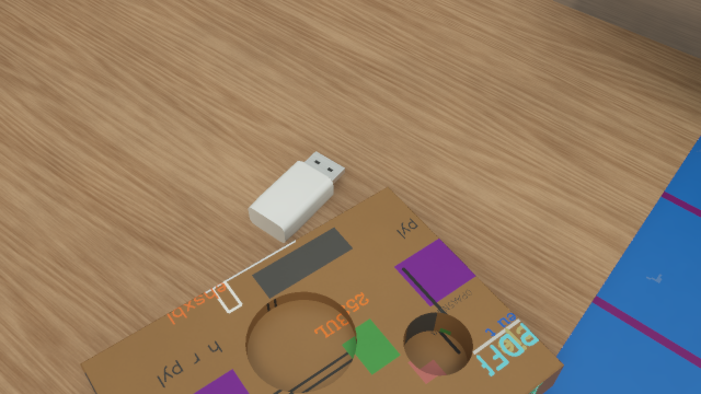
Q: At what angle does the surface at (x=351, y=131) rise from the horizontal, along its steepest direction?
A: 0 deg
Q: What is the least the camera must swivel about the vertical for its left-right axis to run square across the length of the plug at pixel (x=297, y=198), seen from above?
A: 36 deg
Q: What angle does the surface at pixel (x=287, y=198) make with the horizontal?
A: 0 deg
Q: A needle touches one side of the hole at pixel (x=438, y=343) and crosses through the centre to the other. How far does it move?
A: 2.1 cm
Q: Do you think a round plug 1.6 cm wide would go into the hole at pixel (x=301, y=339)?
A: Yes
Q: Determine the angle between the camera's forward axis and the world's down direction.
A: 38 deg
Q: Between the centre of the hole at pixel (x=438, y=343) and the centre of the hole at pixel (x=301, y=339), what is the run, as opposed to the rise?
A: 4.1 cm
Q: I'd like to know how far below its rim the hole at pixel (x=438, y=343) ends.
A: 1.2 cm
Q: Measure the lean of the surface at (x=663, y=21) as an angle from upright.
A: 0 deg
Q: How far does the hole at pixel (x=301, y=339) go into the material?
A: 0.5 cm
